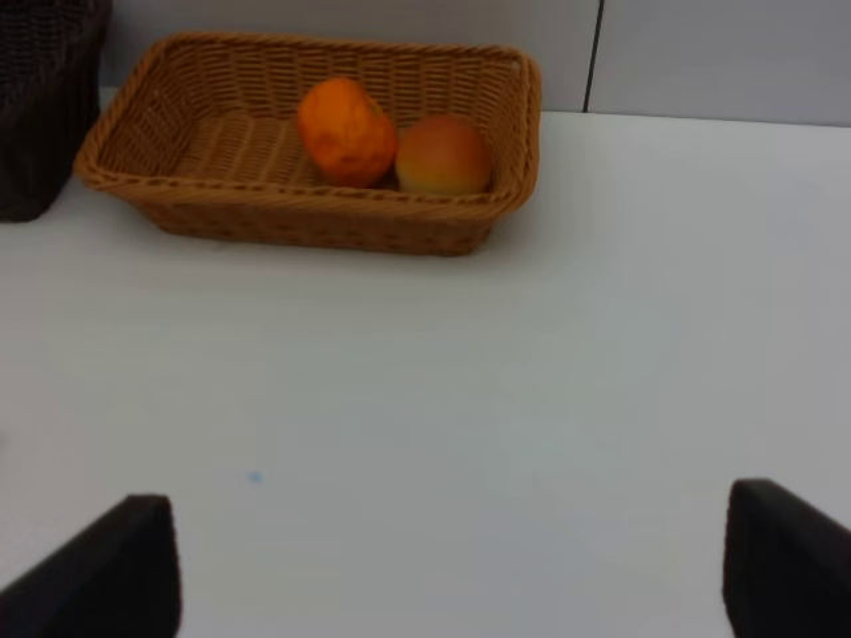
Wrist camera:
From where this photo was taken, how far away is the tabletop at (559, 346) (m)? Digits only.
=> 0.447
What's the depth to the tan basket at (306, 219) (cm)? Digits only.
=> 48.1
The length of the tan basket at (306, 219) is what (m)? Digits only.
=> 0.275
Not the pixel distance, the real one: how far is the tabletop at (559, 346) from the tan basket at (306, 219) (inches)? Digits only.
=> 6.6
